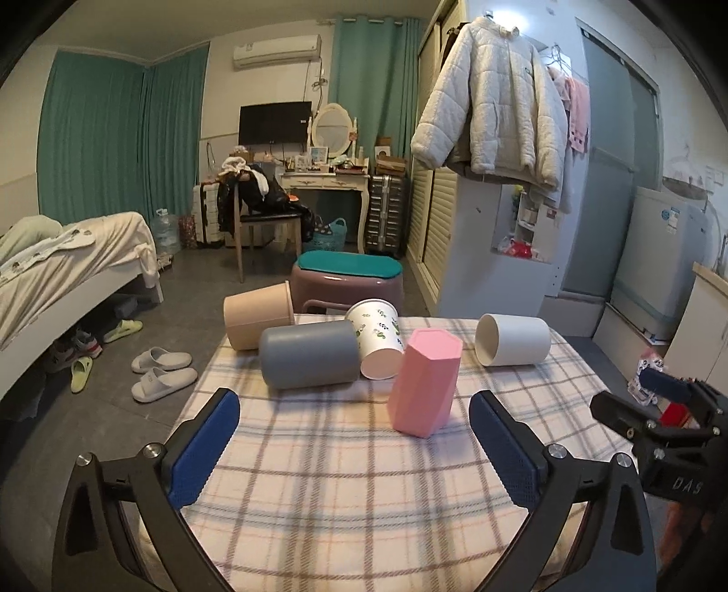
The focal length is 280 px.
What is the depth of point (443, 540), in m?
0.16
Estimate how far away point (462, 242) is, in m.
1.17
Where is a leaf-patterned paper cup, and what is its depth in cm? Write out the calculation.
Location: (375, 319)
Edge pixels: (366, 300), (389, 377)
Size in pixels = √((389 − 366)² + (377 − 300)²) = 80 px
Real size ≈ 10.1 cm
Distance = focal length × real size / size in pixels = 280 × 10.1 / 80 = 35.4 cm
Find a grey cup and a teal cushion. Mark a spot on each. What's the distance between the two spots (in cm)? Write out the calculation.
Grey cup: pixel (312, 354), depth ≈ 28.1 cm
Teal cushion: pixel (330, 262), depth ≈ 82.6 cm
Difference in the image plane ≈ 19.3 cm
Depth difference = 82.6 − 28.1 = 54.5 cm
Straight-line distance = √(difference in the image plane² + depth difference²) = √(19.3² + 54.5²) = 57.8 cm
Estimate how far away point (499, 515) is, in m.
0.17
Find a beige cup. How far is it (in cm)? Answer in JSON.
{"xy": [256, 311], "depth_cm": 32.9}
